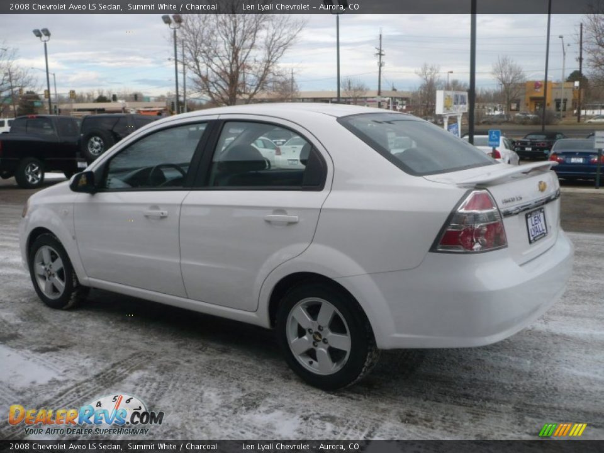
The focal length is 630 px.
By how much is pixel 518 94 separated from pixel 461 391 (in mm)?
78866

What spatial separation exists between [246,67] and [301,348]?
84.4ft

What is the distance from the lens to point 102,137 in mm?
17359

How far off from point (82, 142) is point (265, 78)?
41.9 ft

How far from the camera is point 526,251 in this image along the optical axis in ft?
12.0

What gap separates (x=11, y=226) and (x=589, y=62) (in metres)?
29.6

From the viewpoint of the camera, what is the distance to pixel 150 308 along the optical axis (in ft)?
18.7

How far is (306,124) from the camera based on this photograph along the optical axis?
4.00m

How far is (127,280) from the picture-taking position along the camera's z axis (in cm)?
488

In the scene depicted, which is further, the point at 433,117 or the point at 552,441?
the point at 433,117

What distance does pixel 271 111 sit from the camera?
13.9ft

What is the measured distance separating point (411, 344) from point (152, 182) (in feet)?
7.74

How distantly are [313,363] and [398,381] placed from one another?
0.58 meters

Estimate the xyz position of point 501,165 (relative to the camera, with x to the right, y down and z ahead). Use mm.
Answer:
(1415, -435, 4453)

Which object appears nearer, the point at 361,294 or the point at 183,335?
the point at 361,294

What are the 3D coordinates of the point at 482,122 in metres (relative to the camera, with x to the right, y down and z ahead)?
(19.57, -11.26, 68.00)

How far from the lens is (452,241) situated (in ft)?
10.8

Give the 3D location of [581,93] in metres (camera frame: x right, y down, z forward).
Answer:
(26.47, -12.62, 59.62)

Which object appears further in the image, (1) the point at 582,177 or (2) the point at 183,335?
(1) the point at 582,177

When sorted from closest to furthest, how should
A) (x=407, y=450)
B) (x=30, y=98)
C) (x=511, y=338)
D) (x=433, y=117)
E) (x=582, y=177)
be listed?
(x=407, y=450)
(x=511, y=338)
(x=582, y=177)
(x=433, y=117)
(x=30, y=98)

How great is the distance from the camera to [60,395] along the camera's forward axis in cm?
380

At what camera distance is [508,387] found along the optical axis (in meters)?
3.89

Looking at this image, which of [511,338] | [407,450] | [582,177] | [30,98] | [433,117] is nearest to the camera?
[407,450]
